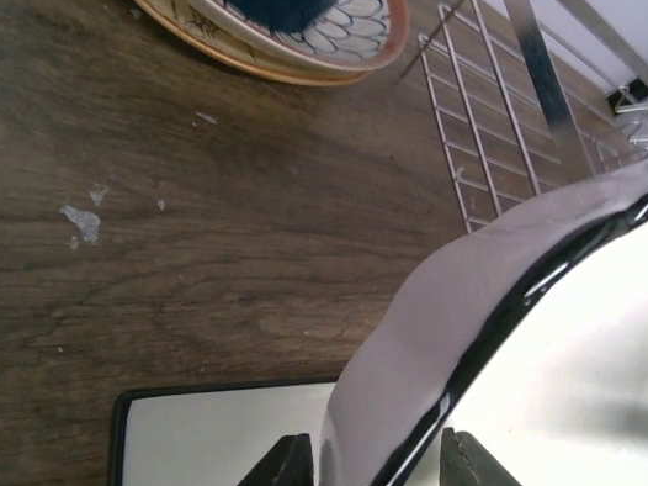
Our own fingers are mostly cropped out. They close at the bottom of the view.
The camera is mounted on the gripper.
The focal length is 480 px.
**How much further along its pointing direction must the tool tip go to reach the level of the dark blue mug, in centimeters? Roughly is fine.**
22 cm

**Is the dark blue mug left or right of the robot hand?**
Left

**Up or down in my own frame, to aim at the dark blue mug?**
Up

